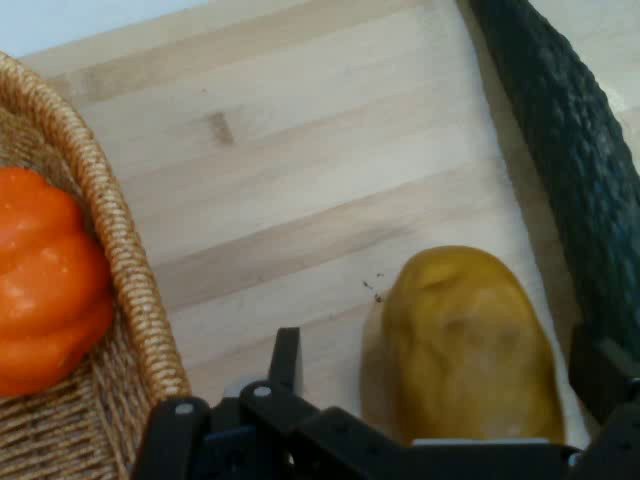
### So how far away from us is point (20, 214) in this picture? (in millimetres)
It's roughly 195 mm from the lens.

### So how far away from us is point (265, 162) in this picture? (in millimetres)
It's roughly 291 mm from the lens.

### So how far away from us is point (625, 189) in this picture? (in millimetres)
It's roughly 236 mm from the lens.

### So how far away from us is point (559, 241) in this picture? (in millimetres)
It's roughly 270 mm from the lens.

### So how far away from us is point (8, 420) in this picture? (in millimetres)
It's roughly 242 mm from the lens.

